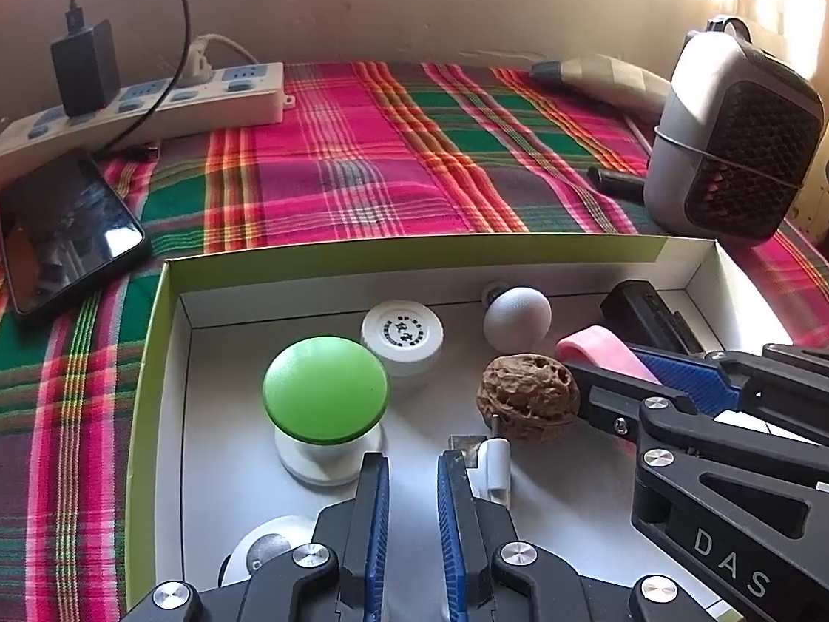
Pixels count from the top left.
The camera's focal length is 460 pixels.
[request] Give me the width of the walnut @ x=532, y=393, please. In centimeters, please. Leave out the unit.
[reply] 3.2
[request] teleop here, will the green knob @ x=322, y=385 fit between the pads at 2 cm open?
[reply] no
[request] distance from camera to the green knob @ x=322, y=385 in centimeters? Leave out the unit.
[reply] 11.6
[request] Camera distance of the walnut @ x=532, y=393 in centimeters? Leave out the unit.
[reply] 13.0
